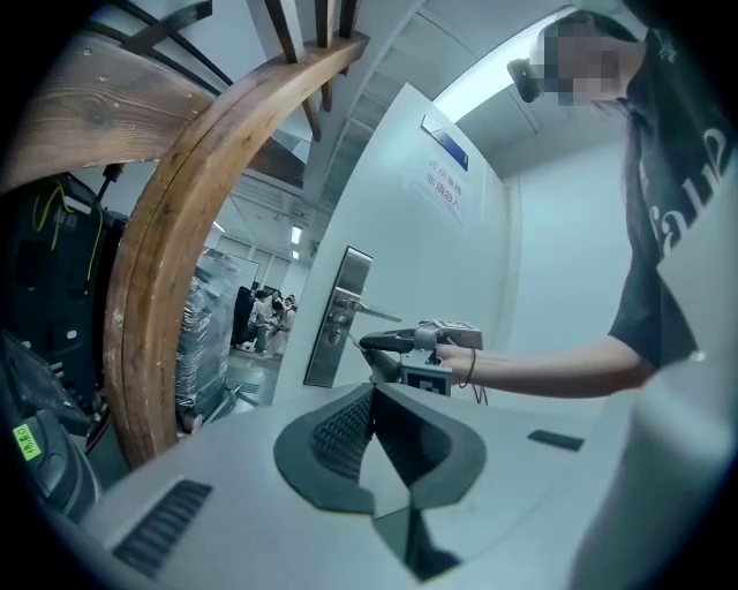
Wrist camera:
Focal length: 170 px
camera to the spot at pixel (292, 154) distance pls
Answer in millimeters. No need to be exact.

1119 millimeters.

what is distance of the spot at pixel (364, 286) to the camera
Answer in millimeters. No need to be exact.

433 millimeters.

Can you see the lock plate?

Yep.

